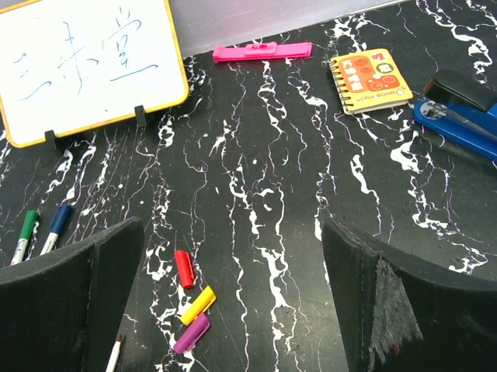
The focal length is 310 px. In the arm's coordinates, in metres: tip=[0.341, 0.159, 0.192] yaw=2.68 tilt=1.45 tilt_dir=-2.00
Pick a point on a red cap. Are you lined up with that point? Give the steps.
Red cap: at (182, 256)
Spot straight below the gripper: (286, 300)
Gap right in the picture ≈ -0.107 m
Gap up in the picture ≈ 0.052 m
Picture right, in the arm's axes = (cos(yaw), sin(yaw)) = (cos(2.68), sin(2.68)) = (-0.895, 0.445)
Picture up, in the arm's axes = (-sin(yaw), cos(yaw)) = (-0.445, -0.895)
Move = gap right × picture right + gap up × picture up = -0.107 × (-0.895, 0.445) + 0.052 × (-0.445, -0.895) = (0.073, -0.094) m
New position = tip + move = (0.341, 0.159) + (0.073, -0.094) = (0.414, 0.065) m
Distance to move = √(0.073² + (-0.094)²) = 0.119 m
Lined up (within 0.02 m)? 0.119 ≥ 0.02, so no
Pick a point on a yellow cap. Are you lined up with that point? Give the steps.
Yellow cap: at (203, 302)
Spot straight below the gripper: (286, 300)
Gap right in the picture ≈ -0.081 m
Gap up in the picture ≈ 0.001 m
Picture right, in the arm's axes = (cos(yaw), sin(yaw)) = (cos(2.68), sin(2.68)) = (-0.895, 0.445)
Picture up, in the arm's axes = (-sin(yaw), cos(yaw)) = (-0.445, -0.895)
Move = gap right × picture right + gap up × picture up = -0.081 × (-0.895, 0.445) + 0.001 × (-0.445, -0.895) = (0.072, -0.037) m
New position = tip + move = (0.341, 0.159) + (0.072, -0.037) = (0.413, 0.122) m
Distance to move = √(0.072² + (-0.037)²) = 0.081 m
Lined up (within 0.02 m)? 0.081 ≥ 0.02, so no
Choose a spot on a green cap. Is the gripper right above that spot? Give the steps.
Green cap: at (32, 216)
Spot straight below the gripper: (286, 300)
Gap right in the picture ≈ -0.337 m
Gap up in the picture ≈ 0.129 m
Picture right, in the arm's axes = (cos(yaw), sin(yaw)) = (cos(2.68), sin(2.68)) = (-0.895, 0.445)
Picture up, in the arm's axes = (-sin(yaw), cos(yaw)) = (-0.445, -0.895)
Move = gap right × picture right + gap up × picture up = -0.337 × (-0.895, 0.445) + 0.129 × (-0.445, -0.895) = (0.244, -0.265) m
New position = tip + move = (0.341, 0.159) + (0.244, -0.265) = (0.585, -0.106) m
Distance to move = √(0.244² + (-0.265)²) = 0.360 m
Lined up (within 0.02 m)? 0.360 ≥ 0.02, so no
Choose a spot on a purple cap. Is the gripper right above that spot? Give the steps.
Purple cap: at (200, 325)
Spot straight below the gripper: (286, 300)
Gap right in the picture ≈ -0.082 m
Gap up in the picture ≈ -0.020 m
Picture right, in the arm's axes = (cos(yaw), sin(yaw)) = (cos(2.68), sin(2.68)) = (-0.895, 0.445)
Picture up, in the arm's axes = (-sin(yaw), cos(yaw)) = (-0.445, -0.895)
Move = gap right × picture right + gap up × picture up = -0.082 × (-0.895, 0.445) + (-0.020) × (-0.445, -0.895) = (0.082, -0.019) m
New position = tip + move = (0.341, 0.159) + (0.082, -0.019) = (0.423, 0.140) m
Distance to move = √(0.082² + (-0.019)²) = 0.084 m
Lined up (within 0.02 m)? 0.084 ≥ 0.02, so no
